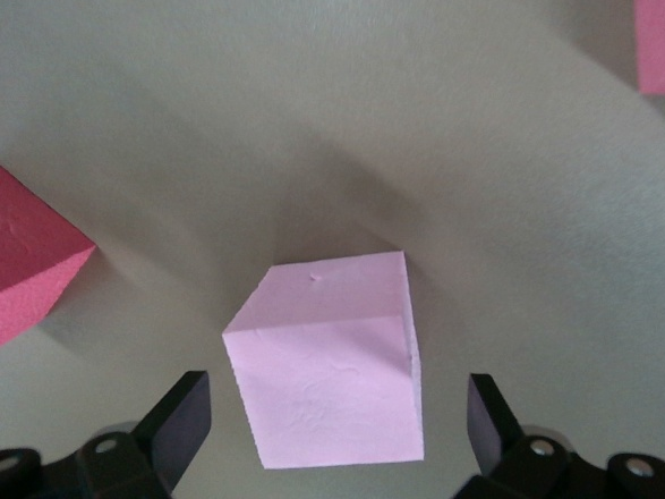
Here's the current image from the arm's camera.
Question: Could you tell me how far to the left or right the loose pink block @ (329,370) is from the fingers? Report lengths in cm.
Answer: 0.2cm to the left.

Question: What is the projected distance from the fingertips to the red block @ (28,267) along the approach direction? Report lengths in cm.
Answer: 2.0cm.

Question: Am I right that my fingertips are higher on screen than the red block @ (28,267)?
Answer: No.

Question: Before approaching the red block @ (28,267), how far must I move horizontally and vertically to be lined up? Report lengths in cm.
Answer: 13.0cm to the left; 4.6cm up.

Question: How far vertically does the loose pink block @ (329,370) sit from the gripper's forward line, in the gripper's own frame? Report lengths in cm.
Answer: 1.6cm up.

